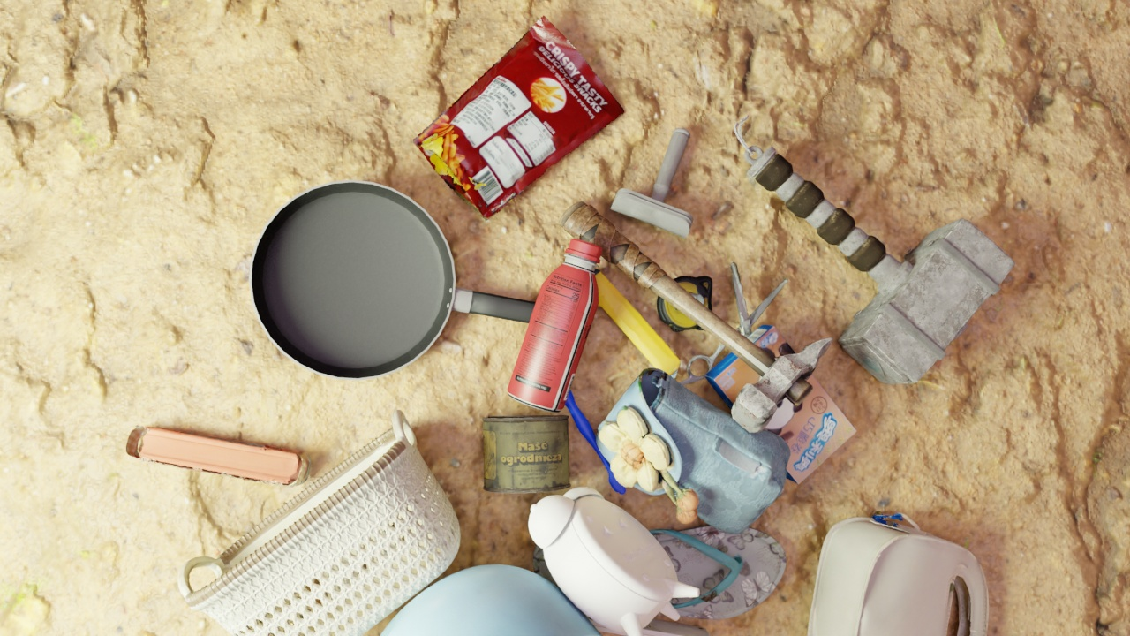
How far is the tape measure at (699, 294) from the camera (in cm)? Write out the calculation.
Opposite edges: (656, 303), (711, 303)
Real span parallel to the image plane: about 6.1 cm
Span in the image = 711 - 656 = 55 px
Focal length: about 810 px
Depth = focal length * real span / span in the image = 810 * 6.1 / 55 = 89.8 cm
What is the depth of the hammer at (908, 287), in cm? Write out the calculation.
Opposite edges: (735, 127), (968, 321)
Real span parallel to the image plane: about 32.8 cm
Span in the image = sqrt((968 - 735)^2 + (321 - 127)^2) = 303 px
Depth = focal length * real span / span in the image = 810 * 32.8 / 303 = 87.7 cm
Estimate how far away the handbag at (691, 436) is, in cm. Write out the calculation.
Opposite edges: (629, 386), (771, 504)
Real span parallel to the image plane: about 18.6 cm
Span in the image = sqrt((771 - 629)^2 + (504 - 386)^2) = 185 px
Depth = focal length * real span / span in the image = 810 * 18.6 / 185 = 81.4 cm
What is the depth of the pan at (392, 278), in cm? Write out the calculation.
Opposite edges: (253, 300), (531, 302)
Real span parallel to the image plane: about 29.6 cm
Span in the image = sqrt((531 - 253)^2 + (302 - 300)^2) = 278 px
Depth = focal length * real span / span in the image = 810 * 29.6 / 278 = 86.2 cm
